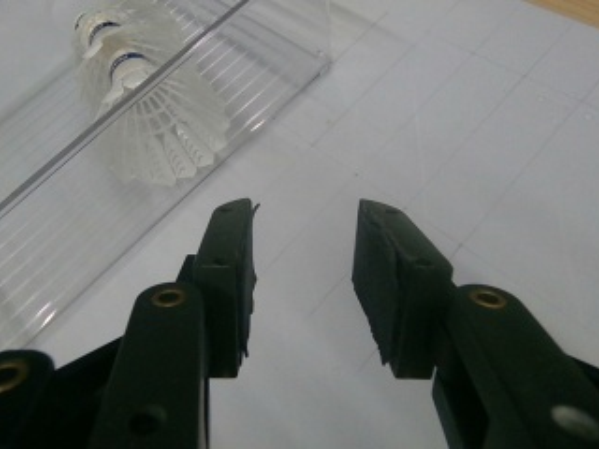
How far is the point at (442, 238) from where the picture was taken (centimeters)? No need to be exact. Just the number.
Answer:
19
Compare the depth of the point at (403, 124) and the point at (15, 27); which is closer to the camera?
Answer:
point at (403, 124)
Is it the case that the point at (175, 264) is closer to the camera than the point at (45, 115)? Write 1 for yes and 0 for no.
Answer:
1
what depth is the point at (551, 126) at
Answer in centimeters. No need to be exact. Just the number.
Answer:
21
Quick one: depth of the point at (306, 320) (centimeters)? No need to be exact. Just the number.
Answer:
18
